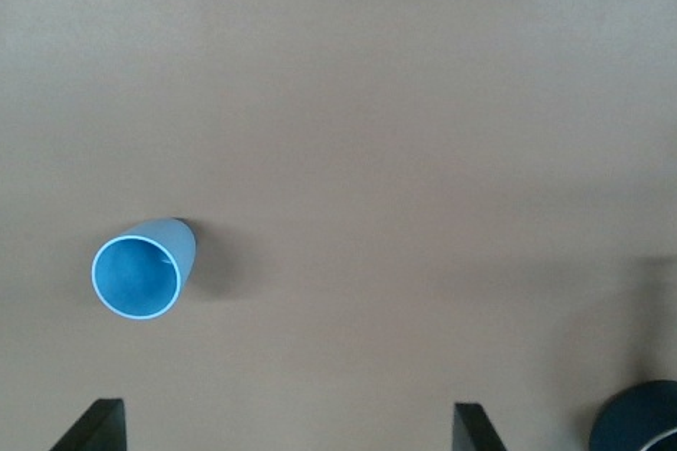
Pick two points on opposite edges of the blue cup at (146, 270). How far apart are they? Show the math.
Physical span ~ 10.0 cm
Edge pixels: (99, 298), (194, 244)
Span in the image = sqrt((194 - 99)**2 + (298 - 244)**2) = 109 px
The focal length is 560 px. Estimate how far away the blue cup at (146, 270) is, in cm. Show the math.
Depth = focal length * physical span / span in the image = 560 * 10.0 / 109 = 51.4 cm
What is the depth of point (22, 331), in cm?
61.4
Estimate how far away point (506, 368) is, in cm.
61.8
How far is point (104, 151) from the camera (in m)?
0.562
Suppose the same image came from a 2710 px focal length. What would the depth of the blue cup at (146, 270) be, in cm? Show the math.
Depth = focal length * physical span / span in the image = 2710 * 10.0 / 109 = 248.6 cm
